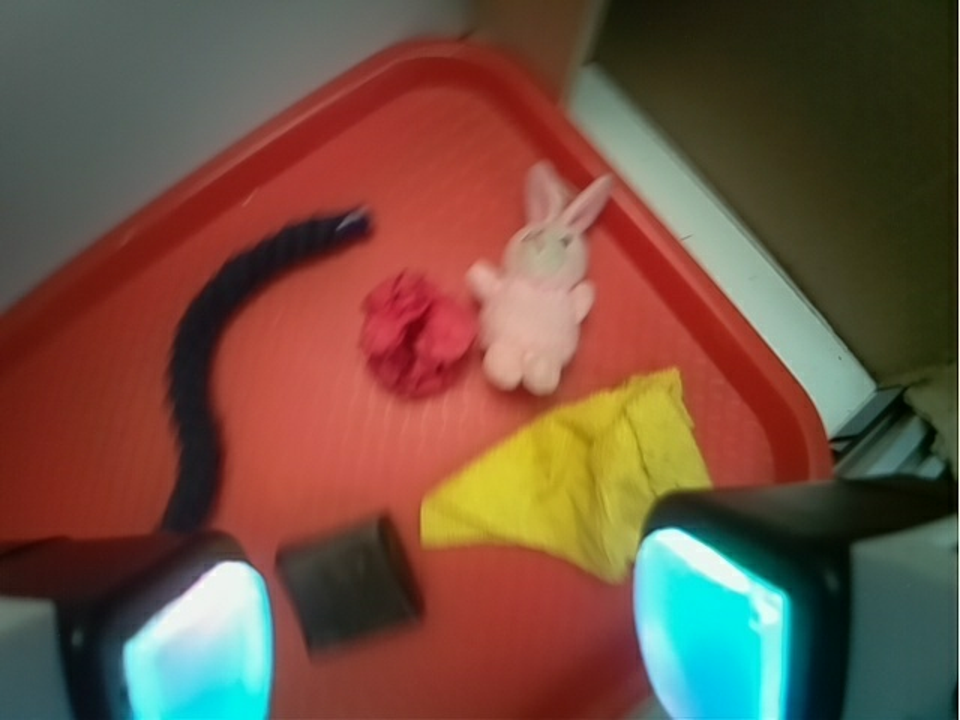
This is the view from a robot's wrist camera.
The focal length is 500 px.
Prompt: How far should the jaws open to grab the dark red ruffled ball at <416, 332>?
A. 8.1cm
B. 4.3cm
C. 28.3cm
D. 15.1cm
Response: B

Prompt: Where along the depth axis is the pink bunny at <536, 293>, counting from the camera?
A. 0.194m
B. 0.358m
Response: A

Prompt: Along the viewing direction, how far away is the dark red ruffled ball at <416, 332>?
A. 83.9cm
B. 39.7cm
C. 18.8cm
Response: C

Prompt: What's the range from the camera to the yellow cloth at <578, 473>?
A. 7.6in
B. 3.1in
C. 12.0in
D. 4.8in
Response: A

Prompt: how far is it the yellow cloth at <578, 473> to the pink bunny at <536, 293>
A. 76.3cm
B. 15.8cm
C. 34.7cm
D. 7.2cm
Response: D

